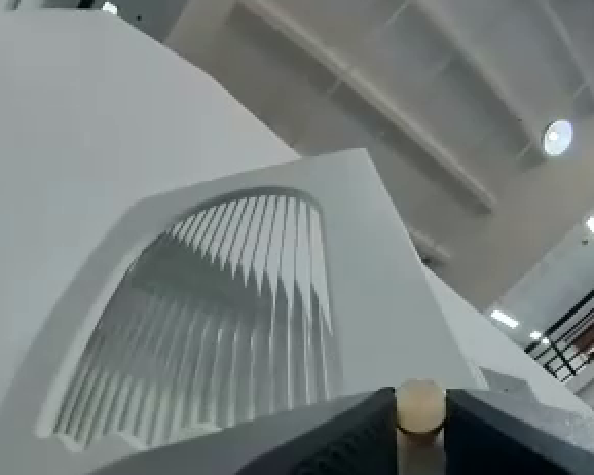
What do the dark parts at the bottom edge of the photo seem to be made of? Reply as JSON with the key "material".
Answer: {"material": "plastic or rubber"}
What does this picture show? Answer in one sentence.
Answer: A tilted, upward view of a large white structure with an arched, slatted recess, with a ceiling and lights above and a round tan object between dark gripper parts at the bottom.
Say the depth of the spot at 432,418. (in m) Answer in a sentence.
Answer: In camera coordinates, the spot at 432,418 has a depth of 0.09 m.
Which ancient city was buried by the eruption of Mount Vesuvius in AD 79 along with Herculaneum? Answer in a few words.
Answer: Pompeii
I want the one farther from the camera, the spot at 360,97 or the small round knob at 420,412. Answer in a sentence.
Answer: Comparing how far the spot at 360,97 and the small round knob at 420,412 are from the camera, the farther is the spot at 360,97.
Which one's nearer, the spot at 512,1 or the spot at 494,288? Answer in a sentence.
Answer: Measured from the camera, the closer of the spot at 512,1 and the spot at 494,288 is the spot at 512,1.
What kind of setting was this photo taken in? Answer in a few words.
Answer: A large indoor space
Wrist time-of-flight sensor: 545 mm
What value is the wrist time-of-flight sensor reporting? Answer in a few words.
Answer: 545 mm
